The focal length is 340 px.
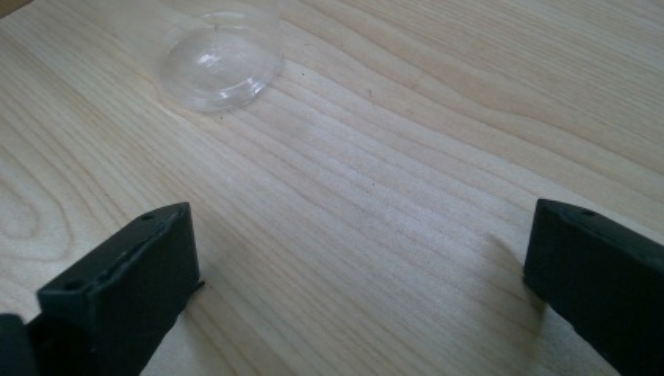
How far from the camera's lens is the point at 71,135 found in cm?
11.8

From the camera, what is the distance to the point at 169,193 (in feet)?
0.353

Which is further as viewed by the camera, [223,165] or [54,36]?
[54,36]

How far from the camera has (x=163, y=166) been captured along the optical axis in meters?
0.112

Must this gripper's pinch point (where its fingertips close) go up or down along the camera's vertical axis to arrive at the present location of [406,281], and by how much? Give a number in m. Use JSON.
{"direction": "down", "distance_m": 0.020}

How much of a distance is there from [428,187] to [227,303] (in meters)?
0.069

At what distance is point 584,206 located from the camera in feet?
0.347

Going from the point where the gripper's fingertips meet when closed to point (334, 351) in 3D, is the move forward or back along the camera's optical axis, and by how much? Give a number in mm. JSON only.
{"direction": "back", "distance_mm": 25}

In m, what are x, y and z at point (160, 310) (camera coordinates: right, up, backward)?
(-0.033, -0.024, -0.066)

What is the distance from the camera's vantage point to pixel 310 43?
5.44 inches

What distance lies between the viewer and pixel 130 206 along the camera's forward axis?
0.346ft

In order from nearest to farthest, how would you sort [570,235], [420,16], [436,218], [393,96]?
1. [570,235]
2. [436,218]
3. [393,96]
4. [420,16]

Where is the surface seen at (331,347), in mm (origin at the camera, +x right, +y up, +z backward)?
(0, -41, -88)

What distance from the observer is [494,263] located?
0.097 meters

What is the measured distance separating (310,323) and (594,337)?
62mm

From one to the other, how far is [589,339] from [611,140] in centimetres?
8.2

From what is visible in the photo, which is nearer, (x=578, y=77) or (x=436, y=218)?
(x=436, y=218)

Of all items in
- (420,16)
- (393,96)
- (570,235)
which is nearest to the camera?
(570,235)

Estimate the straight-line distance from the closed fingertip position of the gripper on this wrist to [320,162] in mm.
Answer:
20

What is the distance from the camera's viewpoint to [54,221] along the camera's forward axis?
0.338 feet

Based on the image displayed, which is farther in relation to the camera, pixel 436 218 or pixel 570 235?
pixel 436 218

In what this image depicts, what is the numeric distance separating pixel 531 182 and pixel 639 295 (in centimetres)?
5.7

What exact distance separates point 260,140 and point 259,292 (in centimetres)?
5.1

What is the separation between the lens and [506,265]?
9.7 cm

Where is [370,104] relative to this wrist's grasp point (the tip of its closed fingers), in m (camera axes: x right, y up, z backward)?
(0.005, 0.037, -0.012)

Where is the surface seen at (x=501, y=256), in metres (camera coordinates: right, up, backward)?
(0.050, -0.020, -0.099)

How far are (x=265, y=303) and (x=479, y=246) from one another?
64 mm
